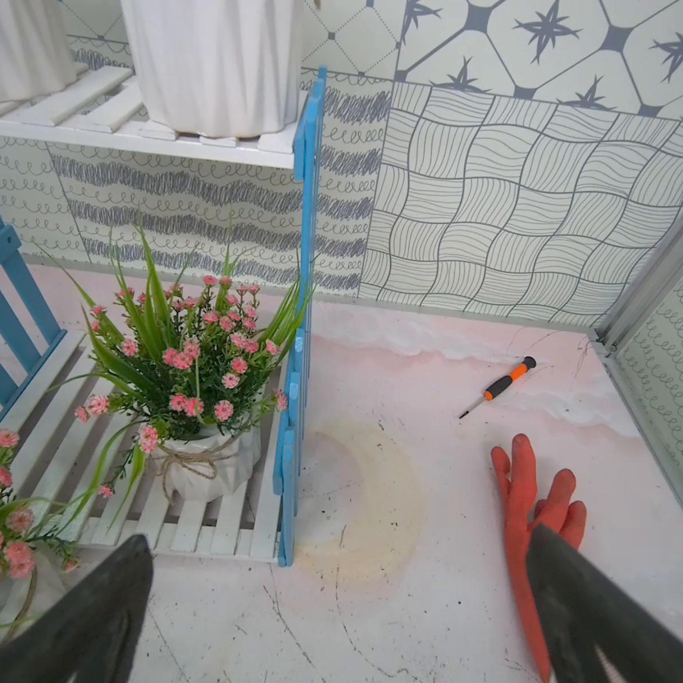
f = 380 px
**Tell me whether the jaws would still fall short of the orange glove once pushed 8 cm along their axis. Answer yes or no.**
yes

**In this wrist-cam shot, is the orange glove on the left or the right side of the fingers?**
right

